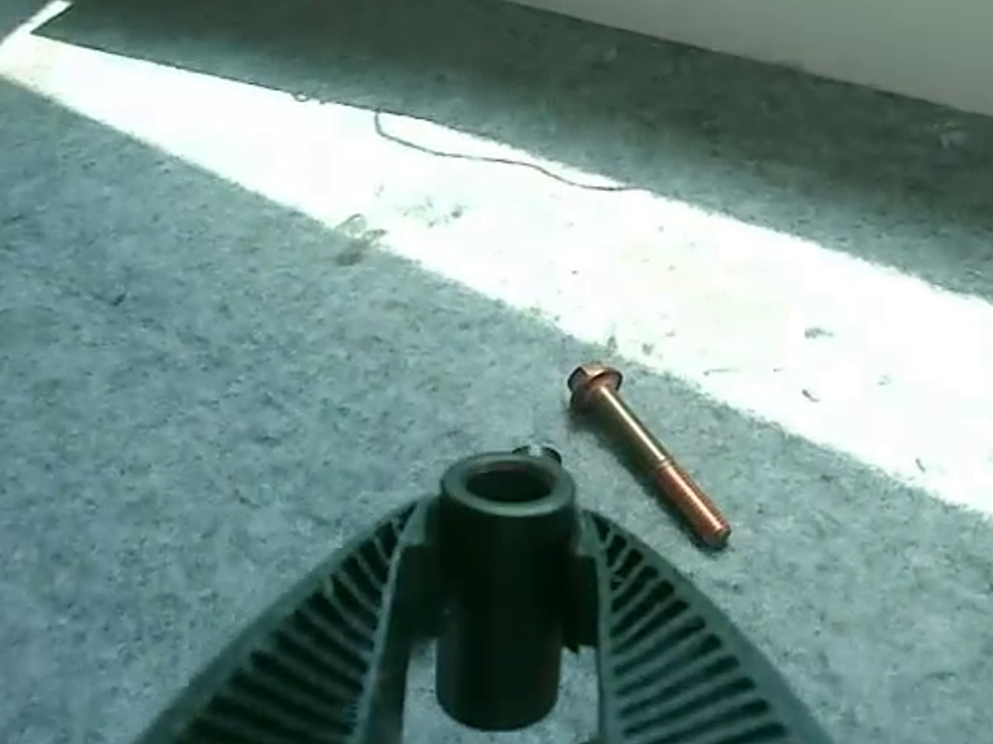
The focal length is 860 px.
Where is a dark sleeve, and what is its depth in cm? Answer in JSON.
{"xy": [505, 600], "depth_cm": 11.4}
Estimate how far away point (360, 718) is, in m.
0.084
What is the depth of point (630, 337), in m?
0.326
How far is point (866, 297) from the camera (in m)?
0.335
